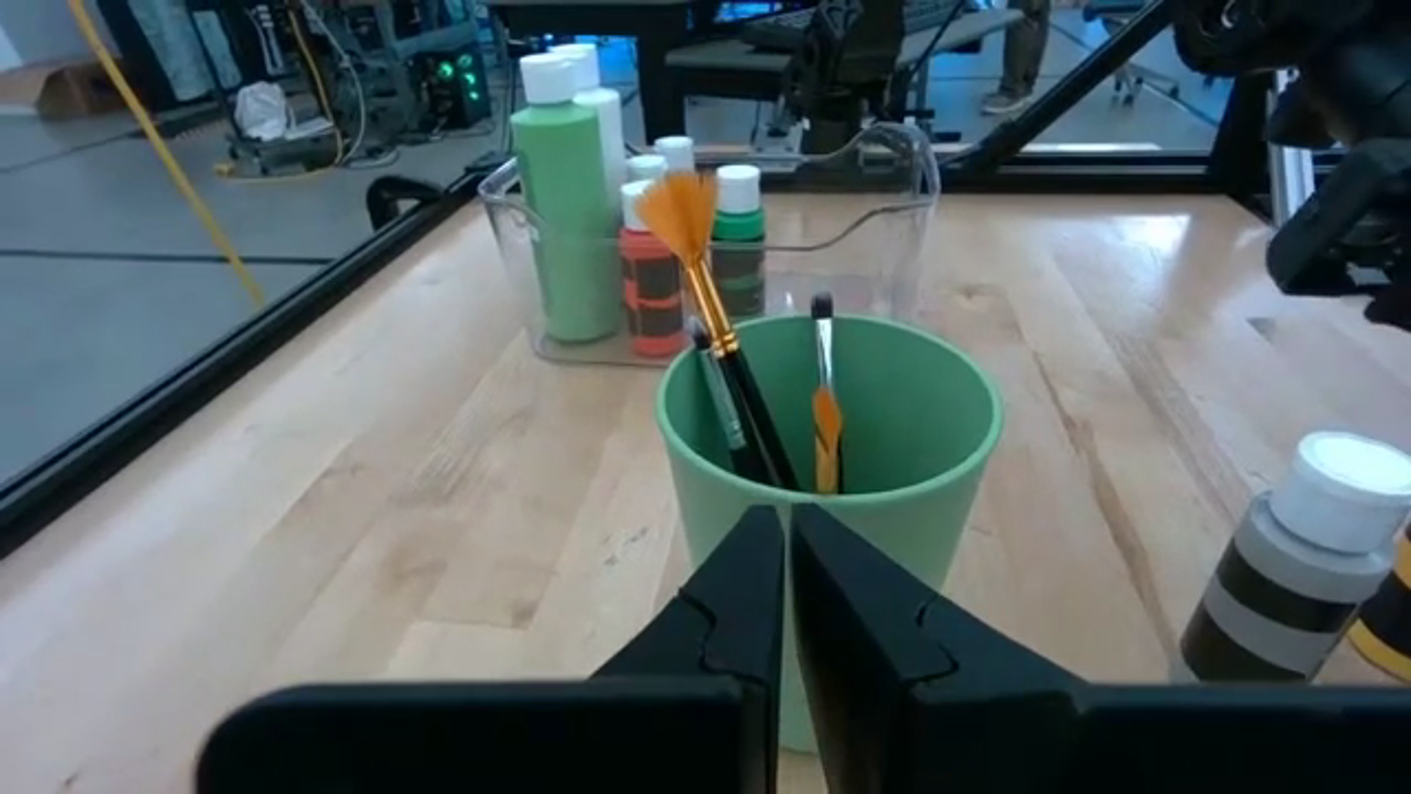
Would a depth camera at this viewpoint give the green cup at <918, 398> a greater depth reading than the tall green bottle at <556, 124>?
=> no
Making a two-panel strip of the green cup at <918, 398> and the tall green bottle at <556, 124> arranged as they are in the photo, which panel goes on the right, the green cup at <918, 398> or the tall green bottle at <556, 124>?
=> the green cup
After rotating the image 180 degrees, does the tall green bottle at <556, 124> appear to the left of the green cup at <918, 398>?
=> no
